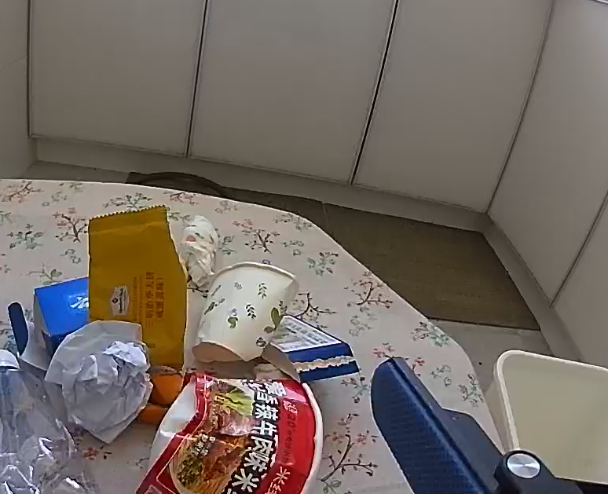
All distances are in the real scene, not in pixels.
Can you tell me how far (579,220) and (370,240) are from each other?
1.634 feet

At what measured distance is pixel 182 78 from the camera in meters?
0.994

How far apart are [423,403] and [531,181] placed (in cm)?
114.0

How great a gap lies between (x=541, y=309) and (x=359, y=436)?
841 millimetres

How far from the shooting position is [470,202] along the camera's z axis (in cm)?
124.7

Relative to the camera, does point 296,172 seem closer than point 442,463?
No

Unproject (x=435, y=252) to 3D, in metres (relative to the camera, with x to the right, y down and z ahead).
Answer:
(0.331, 0.015, 1.183)

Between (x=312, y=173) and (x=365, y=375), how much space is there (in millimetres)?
796

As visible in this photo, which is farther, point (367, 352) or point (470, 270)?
point (470, 270)

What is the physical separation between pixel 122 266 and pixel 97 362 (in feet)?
0.267

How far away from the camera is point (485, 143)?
3.789 ft

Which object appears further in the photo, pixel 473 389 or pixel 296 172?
pixel 296 172

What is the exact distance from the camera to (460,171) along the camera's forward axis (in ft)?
3.915

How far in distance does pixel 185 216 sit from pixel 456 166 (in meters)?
0.852

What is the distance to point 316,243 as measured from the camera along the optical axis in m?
0.574

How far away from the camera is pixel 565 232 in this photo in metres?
0.936

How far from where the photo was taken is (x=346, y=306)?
494 millimetres

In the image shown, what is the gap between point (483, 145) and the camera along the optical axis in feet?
3.797

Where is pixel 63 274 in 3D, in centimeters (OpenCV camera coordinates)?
(-21.9, 2.7, 40.5)

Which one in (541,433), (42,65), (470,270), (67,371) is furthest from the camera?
(470,270)

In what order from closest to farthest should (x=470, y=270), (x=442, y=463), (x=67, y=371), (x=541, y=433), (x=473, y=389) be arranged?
(x=442, y=463), (x=67, y=371), (x=473, y=389), (x=541, y=433), (x=470, y=270)

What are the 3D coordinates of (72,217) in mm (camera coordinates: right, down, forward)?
(-246, -32, 476)

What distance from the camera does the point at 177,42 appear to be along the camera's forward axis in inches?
37.26
